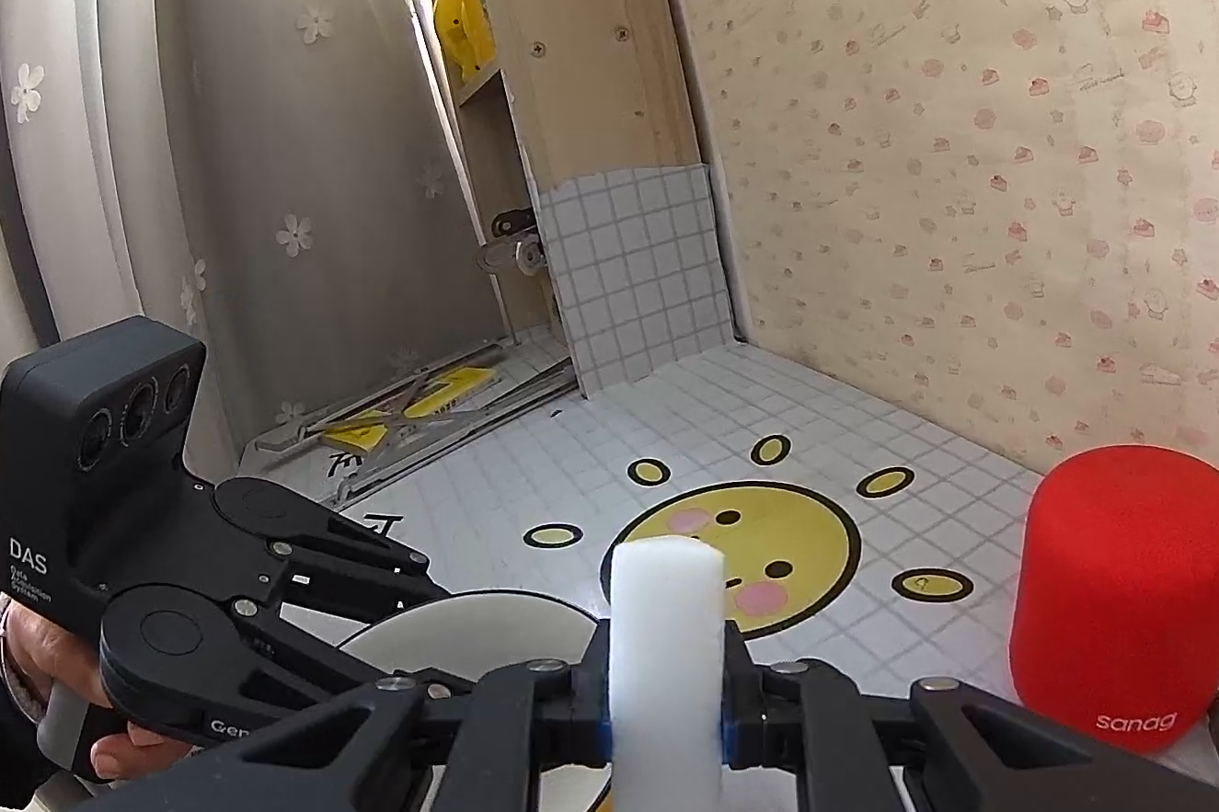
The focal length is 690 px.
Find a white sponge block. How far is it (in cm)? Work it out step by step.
Pixel: (667, 584)
Edge pixels: (609, 678), (722, 680)
Size in the image = √((722 − 609)² + (680 − 678)²) = 113 px
Actual size ≈ 1.6 cm
Depth = focal length × actual size ÷ size in the image = 690 × 1.6 ÷ 113 = 9.8 cm
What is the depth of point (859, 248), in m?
0.382
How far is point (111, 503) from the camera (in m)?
0.156
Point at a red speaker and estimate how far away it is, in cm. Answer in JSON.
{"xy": [1142, 542], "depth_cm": 15.2}
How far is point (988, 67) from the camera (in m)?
0.237
